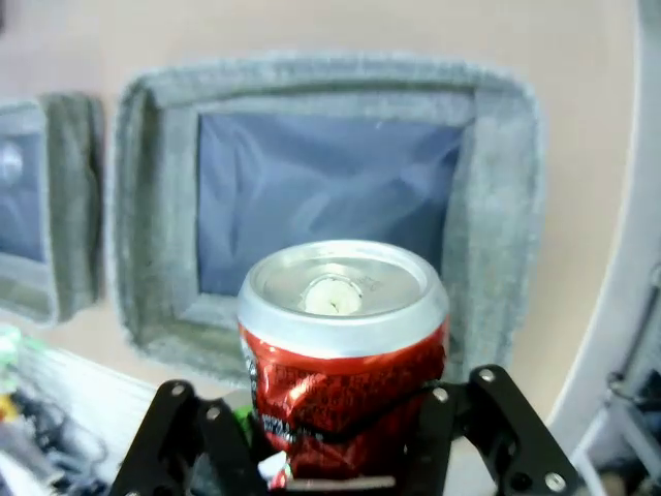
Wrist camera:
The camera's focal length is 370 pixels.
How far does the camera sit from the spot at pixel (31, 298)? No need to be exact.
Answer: 13 in.
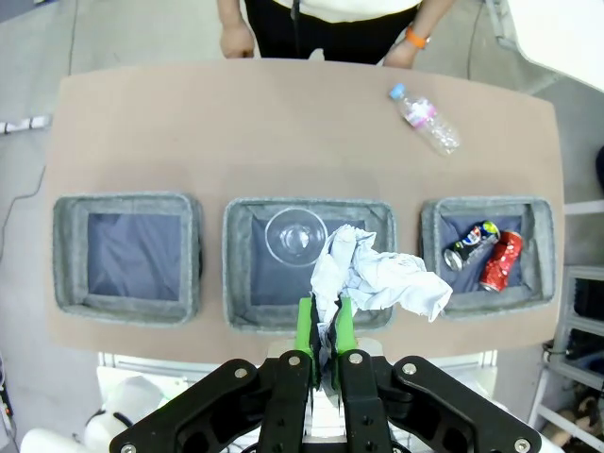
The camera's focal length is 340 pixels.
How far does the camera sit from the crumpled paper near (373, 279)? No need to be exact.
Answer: 6 in.
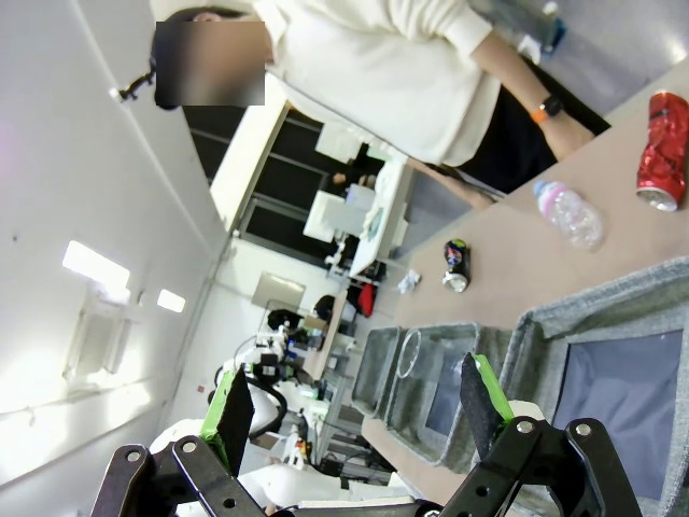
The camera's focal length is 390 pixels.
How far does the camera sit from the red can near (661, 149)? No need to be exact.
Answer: 12 in.
